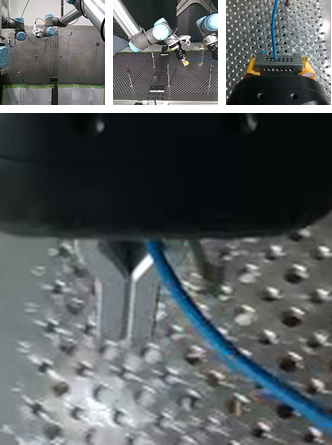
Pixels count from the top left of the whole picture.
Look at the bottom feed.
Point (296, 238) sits 313 mm from the camera.
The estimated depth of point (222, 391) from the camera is 290 mm.
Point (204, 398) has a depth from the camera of 291 mm.
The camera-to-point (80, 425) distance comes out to 297 mm.
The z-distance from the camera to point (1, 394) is 309 mm.
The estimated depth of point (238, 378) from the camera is 291 mm.
